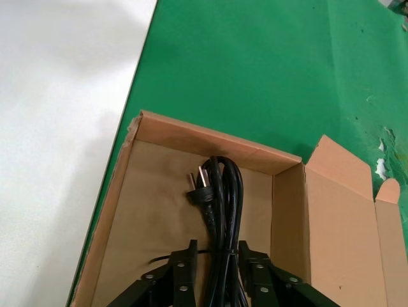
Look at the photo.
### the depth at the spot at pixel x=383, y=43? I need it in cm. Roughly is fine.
51

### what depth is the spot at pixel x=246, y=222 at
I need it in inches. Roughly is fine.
11

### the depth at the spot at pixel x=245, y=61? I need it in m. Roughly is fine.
0.35

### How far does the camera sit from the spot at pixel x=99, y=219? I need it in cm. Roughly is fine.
19

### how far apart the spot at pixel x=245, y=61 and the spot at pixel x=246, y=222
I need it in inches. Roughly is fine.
9

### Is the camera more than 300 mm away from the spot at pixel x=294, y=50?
yes

